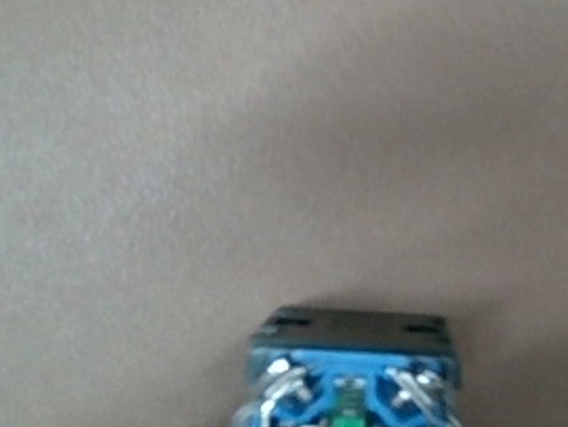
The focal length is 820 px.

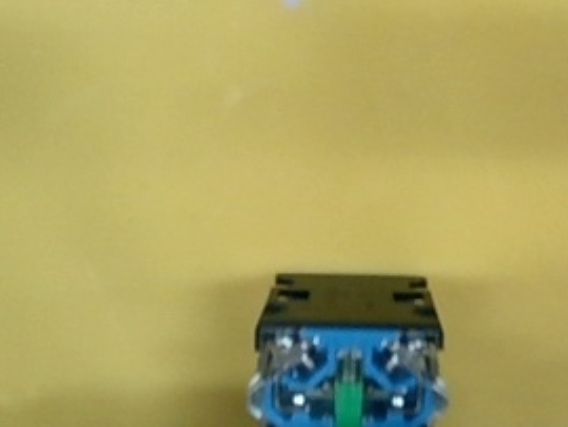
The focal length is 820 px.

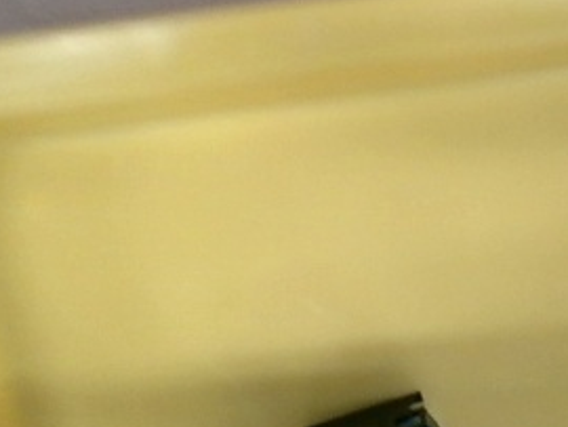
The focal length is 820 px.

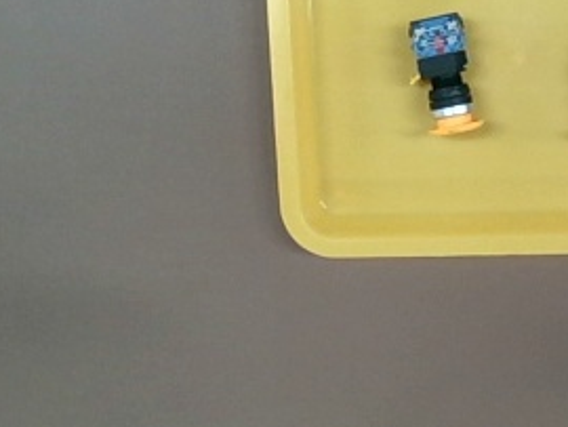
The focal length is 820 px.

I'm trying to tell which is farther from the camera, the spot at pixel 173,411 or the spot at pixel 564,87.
For the spot at pixel 173,411 versus the spot at pixel 564,87, the deeper object is the spot at pixel 173,411.
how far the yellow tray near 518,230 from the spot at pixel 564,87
Between the yellow tray near 518,230 and the spot at pixel 564,87, the distance is 10 cm.
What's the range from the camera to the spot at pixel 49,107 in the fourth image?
Looking through the camera, the spot at pixel 49,107 in the fourth image is about 61 cm away.
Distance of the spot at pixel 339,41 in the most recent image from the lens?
The camera is separated from the spot at pixel 339,41 in the most recent image by 56 cm.
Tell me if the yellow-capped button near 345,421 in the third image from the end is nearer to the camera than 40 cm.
yep
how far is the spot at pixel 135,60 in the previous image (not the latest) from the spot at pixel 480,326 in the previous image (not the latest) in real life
As the crow flies, the spot at pixel 480,326 in the previous image (not the latest) to the spot at pixel 135,60 in the previous image (not the latest) is 11 cm.
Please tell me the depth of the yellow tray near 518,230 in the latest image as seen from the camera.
The distance from the camera to the yellow tray near 518,230 in the latest image is 55 cm.
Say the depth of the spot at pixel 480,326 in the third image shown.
By my estimate, the spot at pixel 480,326 in the third image shown is 21 cm from the camera.
